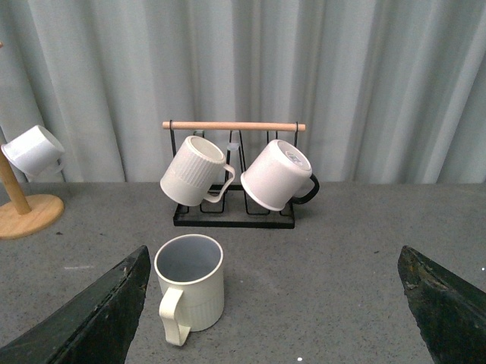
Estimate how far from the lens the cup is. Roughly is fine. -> 335 millimetres
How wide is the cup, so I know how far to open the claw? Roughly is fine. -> 76 millimetres
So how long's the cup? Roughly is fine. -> 119 millimetres
